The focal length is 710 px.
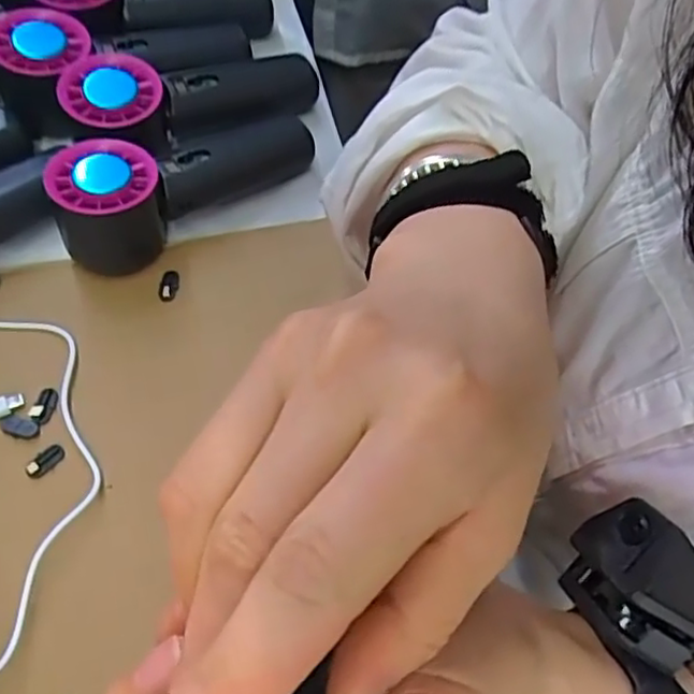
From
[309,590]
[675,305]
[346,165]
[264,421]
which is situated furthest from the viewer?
[346,165]

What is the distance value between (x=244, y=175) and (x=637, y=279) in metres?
0.239

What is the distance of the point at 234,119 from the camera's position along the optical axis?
0.447 m

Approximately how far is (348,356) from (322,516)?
31 millimetres

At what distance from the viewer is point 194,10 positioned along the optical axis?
47.5 cm

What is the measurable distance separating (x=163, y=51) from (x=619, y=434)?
0.356m

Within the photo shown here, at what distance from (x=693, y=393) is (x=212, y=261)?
10.41 inches

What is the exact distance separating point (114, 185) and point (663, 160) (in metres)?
0.262

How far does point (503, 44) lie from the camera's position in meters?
0.316

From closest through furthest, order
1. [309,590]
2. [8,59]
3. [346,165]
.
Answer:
[309,590], [346,165], [8,59]

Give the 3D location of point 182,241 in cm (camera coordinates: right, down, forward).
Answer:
(-9.8, -6.3, 42.2)

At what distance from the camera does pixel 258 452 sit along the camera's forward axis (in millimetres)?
140

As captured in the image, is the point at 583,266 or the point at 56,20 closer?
the point at 583,266

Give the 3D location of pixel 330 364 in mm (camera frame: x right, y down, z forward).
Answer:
(-3, 3, 136)

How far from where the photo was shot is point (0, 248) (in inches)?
15.73

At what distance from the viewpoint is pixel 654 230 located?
269 mm

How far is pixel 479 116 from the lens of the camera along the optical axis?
0.892ft

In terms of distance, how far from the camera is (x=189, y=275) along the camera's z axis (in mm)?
411

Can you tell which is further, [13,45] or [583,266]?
[13,45]

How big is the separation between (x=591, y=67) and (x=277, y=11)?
0.938 ft

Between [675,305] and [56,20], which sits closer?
[675,305]

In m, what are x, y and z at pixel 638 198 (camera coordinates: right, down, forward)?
(0.113, -0.058, 0.277)

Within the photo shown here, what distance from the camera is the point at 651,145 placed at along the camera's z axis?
0.877 ft
